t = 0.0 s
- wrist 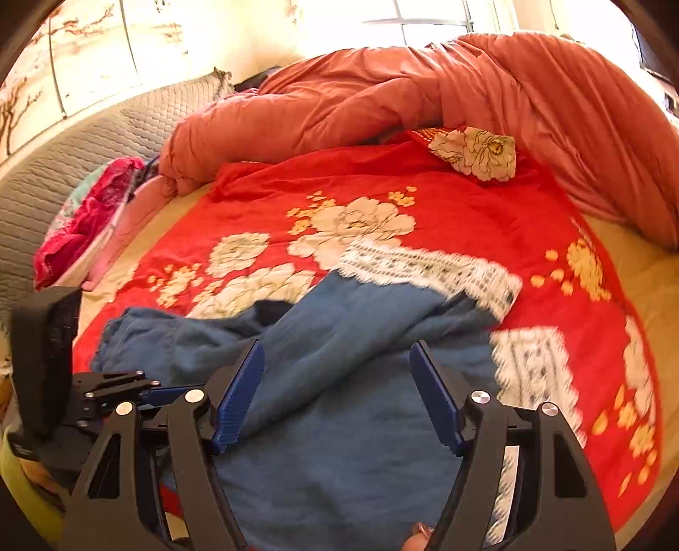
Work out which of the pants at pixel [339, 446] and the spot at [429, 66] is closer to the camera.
the pants at pixel [339, 446]
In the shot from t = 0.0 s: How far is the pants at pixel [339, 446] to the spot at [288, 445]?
1.4 inches
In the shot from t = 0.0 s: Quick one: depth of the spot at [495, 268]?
8.8 inches
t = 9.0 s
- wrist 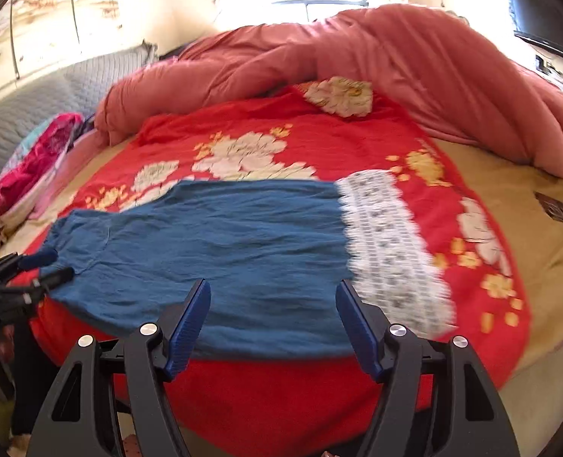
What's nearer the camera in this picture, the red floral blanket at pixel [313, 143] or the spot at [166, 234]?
the spot at [166, 234]
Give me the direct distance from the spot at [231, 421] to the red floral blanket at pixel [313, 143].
16.2 inches
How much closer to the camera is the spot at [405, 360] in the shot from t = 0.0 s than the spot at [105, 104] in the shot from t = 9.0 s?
17.7 inches
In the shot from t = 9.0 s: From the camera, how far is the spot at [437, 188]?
10.0 inches
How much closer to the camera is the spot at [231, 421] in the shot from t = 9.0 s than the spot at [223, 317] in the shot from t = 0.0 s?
5.4 inches
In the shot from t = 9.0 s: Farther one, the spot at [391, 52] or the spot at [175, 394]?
the spot at [391, 52]
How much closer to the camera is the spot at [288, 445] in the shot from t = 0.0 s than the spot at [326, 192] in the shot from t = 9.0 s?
4.2 inches
